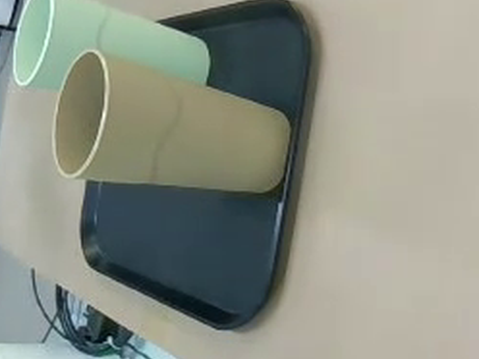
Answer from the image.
If this photo were flipped left to right, would the tan cup at (141,126) appear to the right or left of the mint green cup at (64,26)?
[A] left
[B] right
Answer: A
Cutting a strip off one side of this photo to lose the tan cup at (141,126) but keep the mint green cup at (64,26), which side should I cut, left or right?
[A] left
[B] right
Answer: B
